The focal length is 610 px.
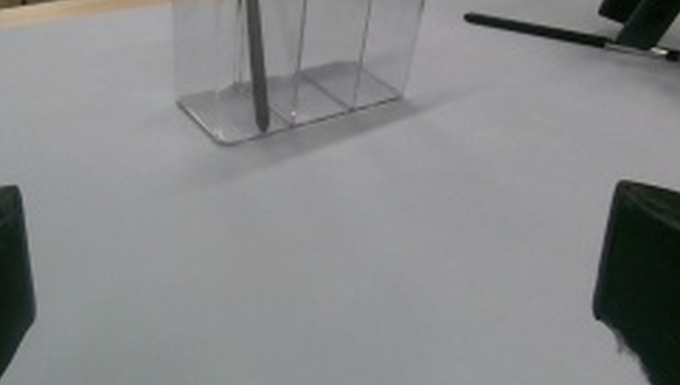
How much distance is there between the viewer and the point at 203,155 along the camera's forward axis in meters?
0.30

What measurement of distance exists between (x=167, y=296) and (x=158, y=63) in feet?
0.65

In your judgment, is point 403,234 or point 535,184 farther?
point 535,184

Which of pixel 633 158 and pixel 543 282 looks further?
pixel 633 158

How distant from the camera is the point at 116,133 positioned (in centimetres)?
30.1

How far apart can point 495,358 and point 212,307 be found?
10.1cm

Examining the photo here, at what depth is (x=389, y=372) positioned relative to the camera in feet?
0.69

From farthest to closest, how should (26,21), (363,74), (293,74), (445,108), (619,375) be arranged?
(26,21), (445,108), (363,74), (293,74), (619,375)

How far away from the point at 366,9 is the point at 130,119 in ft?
0.45

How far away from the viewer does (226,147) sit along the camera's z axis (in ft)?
1.00

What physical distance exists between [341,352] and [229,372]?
3.9 cm

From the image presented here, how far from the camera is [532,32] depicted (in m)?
0.48

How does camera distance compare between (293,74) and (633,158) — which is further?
(633,158)

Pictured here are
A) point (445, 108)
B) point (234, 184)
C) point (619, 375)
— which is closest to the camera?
point (619, 375)

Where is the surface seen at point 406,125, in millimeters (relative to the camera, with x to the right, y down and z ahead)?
(35, -38, 346)

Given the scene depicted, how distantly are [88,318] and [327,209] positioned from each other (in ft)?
0.37

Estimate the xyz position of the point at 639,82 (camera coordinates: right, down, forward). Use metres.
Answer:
(0.193, -0.073, 0.426)

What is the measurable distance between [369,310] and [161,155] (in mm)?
131

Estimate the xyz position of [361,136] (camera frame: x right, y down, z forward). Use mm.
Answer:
(10, -30, 330)

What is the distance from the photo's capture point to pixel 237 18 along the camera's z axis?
26.4cm

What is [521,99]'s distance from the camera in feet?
1.27

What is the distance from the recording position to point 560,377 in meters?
0.22

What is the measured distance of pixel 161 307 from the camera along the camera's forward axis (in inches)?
8.51
